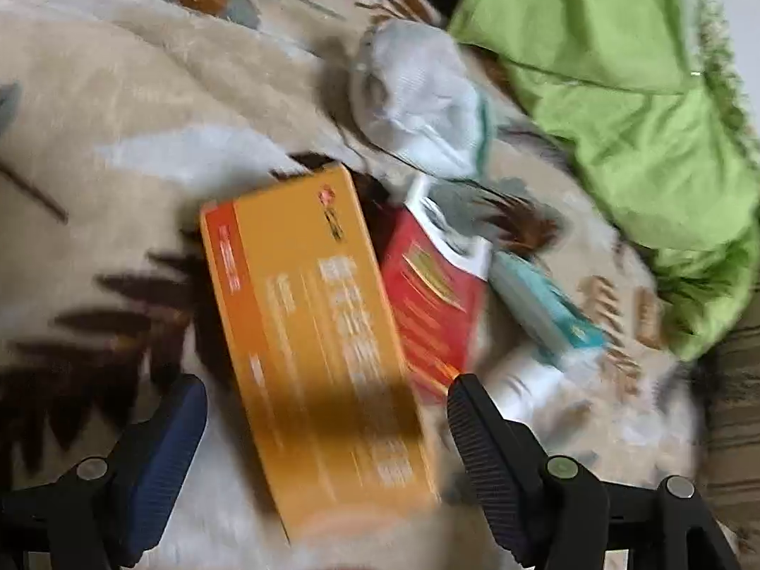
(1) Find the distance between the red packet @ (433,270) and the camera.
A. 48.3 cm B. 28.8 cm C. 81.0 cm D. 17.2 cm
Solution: D
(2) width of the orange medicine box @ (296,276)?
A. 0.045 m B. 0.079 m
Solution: A
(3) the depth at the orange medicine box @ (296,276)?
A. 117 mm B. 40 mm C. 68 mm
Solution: A
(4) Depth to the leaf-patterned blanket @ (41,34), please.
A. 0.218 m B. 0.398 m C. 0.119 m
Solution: C
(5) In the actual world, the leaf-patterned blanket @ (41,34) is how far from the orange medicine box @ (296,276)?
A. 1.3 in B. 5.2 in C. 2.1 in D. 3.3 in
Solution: B
